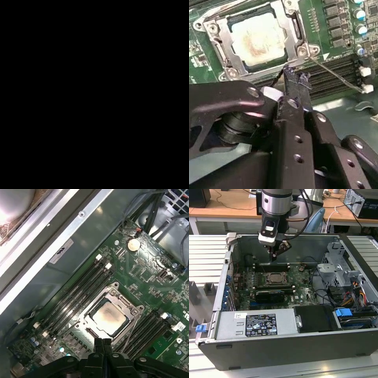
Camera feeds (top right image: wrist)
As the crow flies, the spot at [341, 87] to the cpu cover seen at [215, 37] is 5.3 in.
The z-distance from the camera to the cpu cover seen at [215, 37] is 9.2 in.
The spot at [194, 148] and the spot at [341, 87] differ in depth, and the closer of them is the spot at [194, 148].
